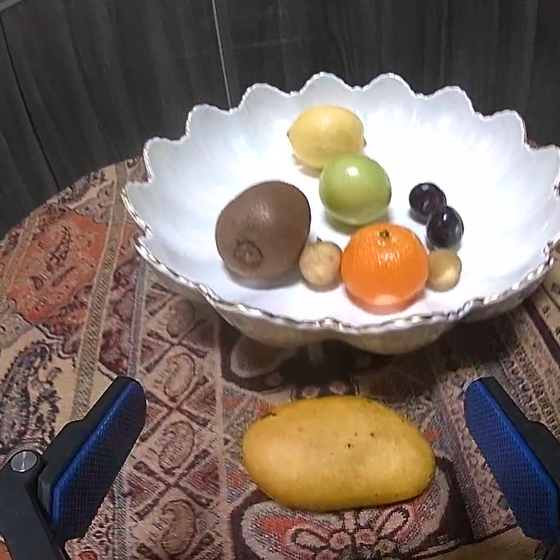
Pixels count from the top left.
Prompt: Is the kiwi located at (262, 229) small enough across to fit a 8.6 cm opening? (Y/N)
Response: Y.

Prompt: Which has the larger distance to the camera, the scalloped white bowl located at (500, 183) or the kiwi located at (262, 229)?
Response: The scalloped white bowl.

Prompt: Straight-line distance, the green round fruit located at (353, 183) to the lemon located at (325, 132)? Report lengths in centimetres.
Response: 7.0 cm.

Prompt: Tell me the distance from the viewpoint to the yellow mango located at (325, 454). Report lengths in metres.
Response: 0.130 m.

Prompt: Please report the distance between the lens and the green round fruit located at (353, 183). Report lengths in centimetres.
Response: 23.8 cm.

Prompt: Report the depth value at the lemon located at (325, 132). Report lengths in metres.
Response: 0.284 m.

